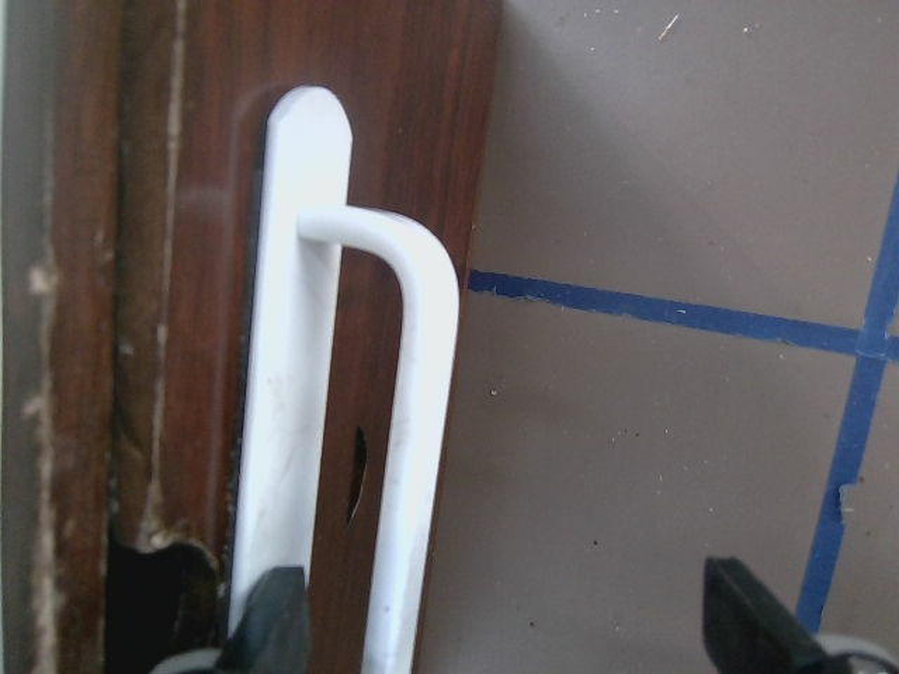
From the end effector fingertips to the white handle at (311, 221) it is 4 in.
